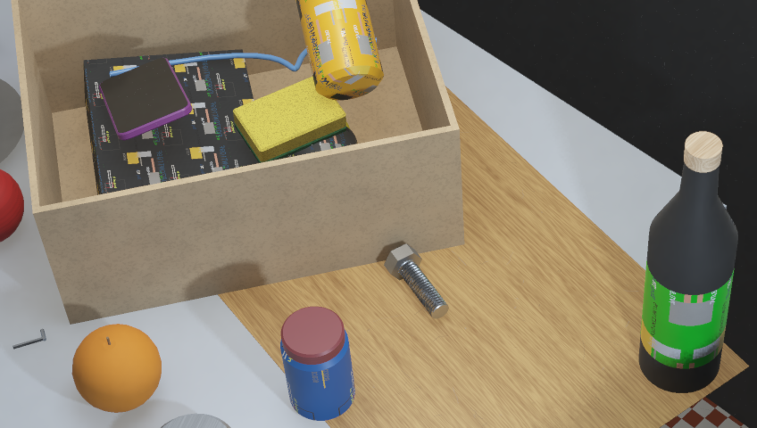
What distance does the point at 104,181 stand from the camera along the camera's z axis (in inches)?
67.48

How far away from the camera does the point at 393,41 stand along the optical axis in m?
1.929

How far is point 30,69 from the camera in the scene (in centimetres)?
176.6

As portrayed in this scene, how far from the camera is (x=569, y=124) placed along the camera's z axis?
72.75 inches

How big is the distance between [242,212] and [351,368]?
183 mm

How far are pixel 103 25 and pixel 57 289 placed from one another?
286 millimetres

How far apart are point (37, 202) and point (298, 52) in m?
0.423

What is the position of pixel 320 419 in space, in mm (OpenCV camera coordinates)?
(-54, 191, 1616)

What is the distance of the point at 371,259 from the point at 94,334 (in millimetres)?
292

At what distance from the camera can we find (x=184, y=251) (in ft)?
5.481

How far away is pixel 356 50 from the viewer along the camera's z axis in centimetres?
168.3

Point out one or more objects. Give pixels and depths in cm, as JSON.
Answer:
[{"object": "jar", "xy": [317, 363], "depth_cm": 155.2}, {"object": "bolt", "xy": [416, 279], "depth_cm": 169.6}]

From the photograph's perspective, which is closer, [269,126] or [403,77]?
[269,126]

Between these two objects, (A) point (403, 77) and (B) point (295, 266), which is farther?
(A) point (403, 77)

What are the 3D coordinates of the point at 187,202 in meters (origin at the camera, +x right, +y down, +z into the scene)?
(-0.177, -0.010, 1.620)

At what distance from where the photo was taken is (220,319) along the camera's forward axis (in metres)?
1.710

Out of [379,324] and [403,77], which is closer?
[379,324]

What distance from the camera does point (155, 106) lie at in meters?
1.694
